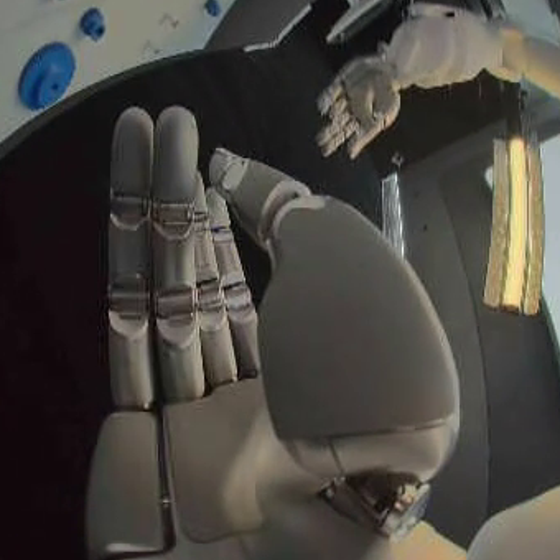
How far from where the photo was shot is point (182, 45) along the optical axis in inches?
10.12

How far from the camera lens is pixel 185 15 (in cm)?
20.2

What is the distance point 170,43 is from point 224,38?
178 millimetres

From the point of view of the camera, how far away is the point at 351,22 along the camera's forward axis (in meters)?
1.054

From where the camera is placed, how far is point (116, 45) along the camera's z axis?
0.150m

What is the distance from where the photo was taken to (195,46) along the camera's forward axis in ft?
0.955

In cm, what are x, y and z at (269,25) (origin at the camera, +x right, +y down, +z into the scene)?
(-2.7, -55.1, 44.0)

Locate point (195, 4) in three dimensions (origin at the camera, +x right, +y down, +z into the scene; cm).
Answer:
(-11.9, -30.2, 19.4)

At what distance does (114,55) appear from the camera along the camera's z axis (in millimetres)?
160

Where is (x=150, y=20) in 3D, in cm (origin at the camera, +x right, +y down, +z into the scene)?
(-15.8, -24.5, 16.2)

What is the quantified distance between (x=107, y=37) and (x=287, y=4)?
484 mm

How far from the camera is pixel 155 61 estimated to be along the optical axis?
23.9 centimetres

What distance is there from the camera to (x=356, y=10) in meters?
0.991

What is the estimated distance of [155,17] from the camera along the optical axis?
0.164m
